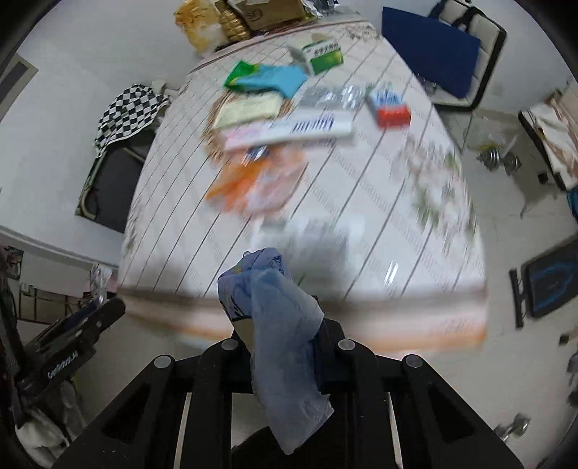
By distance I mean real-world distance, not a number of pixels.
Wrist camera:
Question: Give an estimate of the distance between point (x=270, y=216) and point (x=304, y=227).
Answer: Approximately 1.9 inches.

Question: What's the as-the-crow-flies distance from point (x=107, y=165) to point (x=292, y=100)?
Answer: Looks like 37.8 inches.

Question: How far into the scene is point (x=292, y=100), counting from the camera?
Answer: Roughly 14.8 inches.

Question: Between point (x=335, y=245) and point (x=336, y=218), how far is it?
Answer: Looks like 1.3 inches.

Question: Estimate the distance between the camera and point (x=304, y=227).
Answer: It's about 10.5 inches away.

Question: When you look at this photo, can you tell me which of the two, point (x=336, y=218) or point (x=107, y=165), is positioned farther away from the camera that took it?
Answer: The more distant is point (x=107, y=165).

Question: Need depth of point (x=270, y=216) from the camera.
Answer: 11.2 inches.

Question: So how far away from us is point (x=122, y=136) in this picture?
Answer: 29.4 inches or so.

